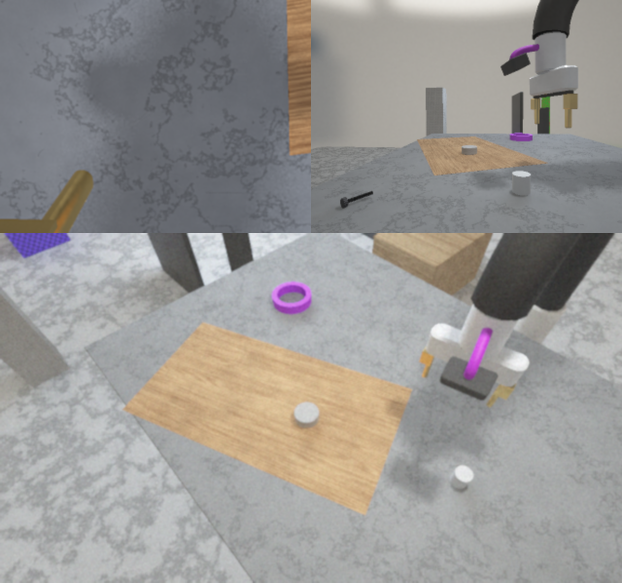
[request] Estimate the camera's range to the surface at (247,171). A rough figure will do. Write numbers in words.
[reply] ten inches
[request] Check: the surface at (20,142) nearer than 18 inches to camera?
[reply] yep
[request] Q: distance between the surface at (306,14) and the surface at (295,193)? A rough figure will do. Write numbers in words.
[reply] six inches
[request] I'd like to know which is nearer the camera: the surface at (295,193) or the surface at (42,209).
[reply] the surface at (295,193)
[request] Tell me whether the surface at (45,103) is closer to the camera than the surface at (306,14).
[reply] nope
